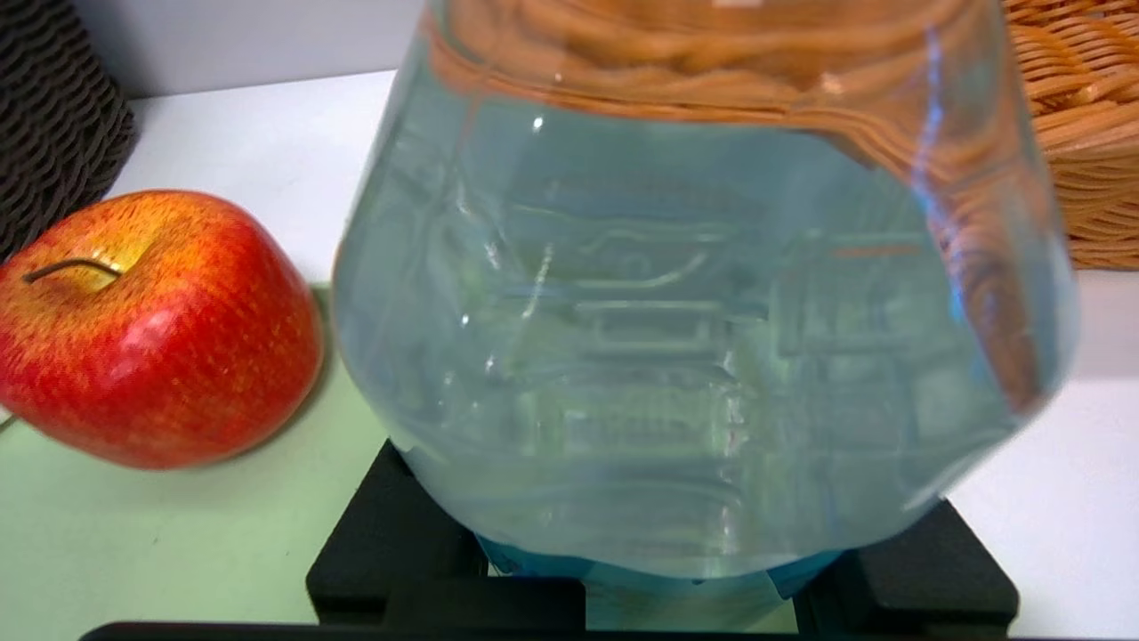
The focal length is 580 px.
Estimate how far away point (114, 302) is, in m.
0.142
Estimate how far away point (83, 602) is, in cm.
17.5
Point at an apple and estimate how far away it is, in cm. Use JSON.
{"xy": [164, 339], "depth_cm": 14.1}
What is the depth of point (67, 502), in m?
0.197
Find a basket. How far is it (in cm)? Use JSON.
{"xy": [65, 112], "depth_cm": 26.8}
